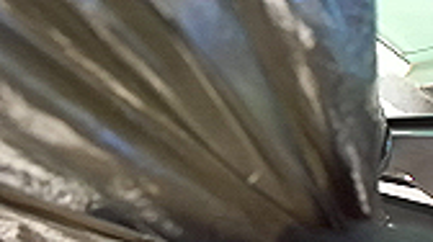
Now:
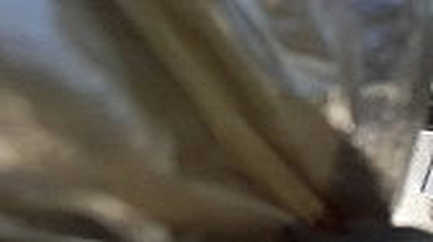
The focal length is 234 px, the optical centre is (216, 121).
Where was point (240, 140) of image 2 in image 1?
out of view
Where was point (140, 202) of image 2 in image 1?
out of view
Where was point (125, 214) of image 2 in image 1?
out of view
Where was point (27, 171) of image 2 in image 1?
out of view
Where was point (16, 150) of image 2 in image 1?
out of view
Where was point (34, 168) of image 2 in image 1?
out of view
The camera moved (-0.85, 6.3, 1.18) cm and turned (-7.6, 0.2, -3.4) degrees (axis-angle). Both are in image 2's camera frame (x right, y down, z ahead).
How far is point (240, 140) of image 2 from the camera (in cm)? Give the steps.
Same point in image 1: out of view, so can't triangulate
Depth ≈ 11.4 cm
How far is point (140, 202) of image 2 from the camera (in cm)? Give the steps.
Same point in image 1: out of view, so can't triangulate
Depth ≈ 9.8 cm
